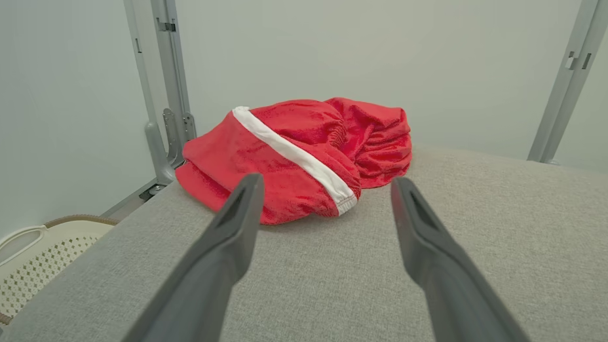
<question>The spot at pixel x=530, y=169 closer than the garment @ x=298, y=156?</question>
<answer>no</answer>
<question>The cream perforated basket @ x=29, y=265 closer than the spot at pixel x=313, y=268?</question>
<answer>no</answer>
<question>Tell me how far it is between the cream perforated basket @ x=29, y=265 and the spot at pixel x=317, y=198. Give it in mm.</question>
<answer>about 632 mm</answer>
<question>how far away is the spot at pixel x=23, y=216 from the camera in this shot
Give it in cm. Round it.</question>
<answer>about 60 cm</answer>
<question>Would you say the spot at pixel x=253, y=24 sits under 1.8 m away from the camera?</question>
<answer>yes</answer>
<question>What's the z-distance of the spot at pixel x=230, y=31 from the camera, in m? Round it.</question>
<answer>about 0.81 m</answer>
